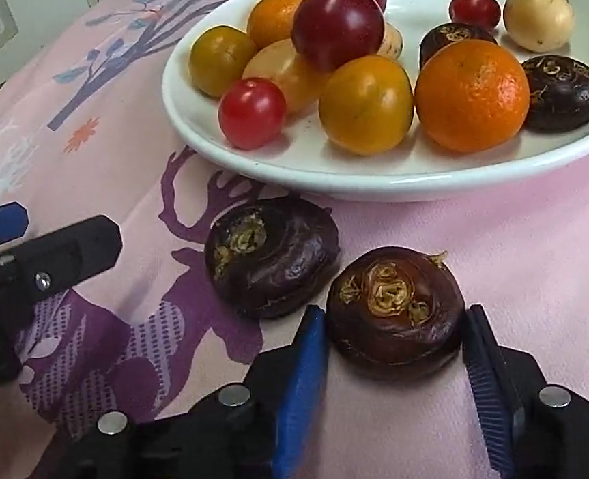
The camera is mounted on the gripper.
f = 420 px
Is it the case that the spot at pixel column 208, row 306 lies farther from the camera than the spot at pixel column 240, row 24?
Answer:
No
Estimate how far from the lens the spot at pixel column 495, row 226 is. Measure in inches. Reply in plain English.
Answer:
It's 5.6 in away.
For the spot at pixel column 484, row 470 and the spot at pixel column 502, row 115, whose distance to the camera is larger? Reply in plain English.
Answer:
That's the spot at pixel column 502, row 115.
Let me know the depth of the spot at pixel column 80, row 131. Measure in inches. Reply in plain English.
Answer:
Around 10.5 in.
